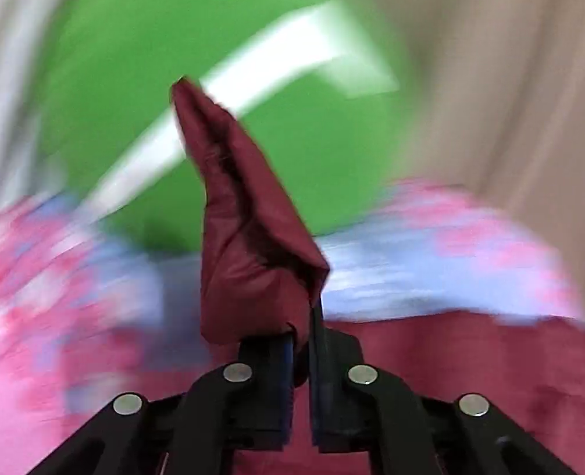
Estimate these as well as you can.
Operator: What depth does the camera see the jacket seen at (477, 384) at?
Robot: The jacket seen at (477, 384) sits about 0.270 meters away.
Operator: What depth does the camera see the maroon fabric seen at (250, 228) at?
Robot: The maroon fabric seen at (250, 228) sits about 0.090 meters away.
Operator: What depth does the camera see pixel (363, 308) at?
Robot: Pixel (363, 308) sits about 0.316 meters away.
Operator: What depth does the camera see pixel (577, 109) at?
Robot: Pixel (577, 109) sits about 0.267 meters away.
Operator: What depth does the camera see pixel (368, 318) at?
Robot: Pixel (368, 318) sits about 0.310 meters away.
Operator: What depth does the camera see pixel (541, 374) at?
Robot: Pixel (541, 374) sits about 0.314 meters away.
